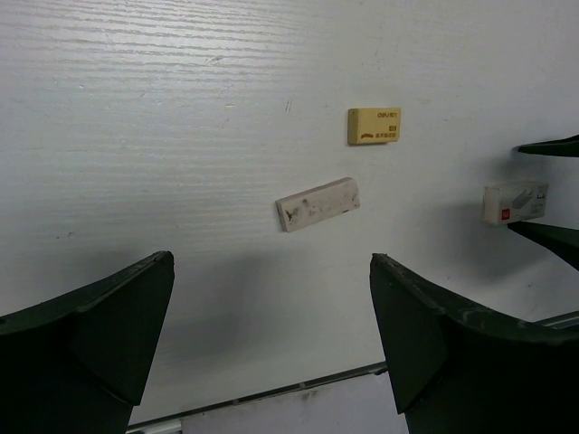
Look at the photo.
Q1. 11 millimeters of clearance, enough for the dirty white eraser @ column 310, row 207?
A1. no

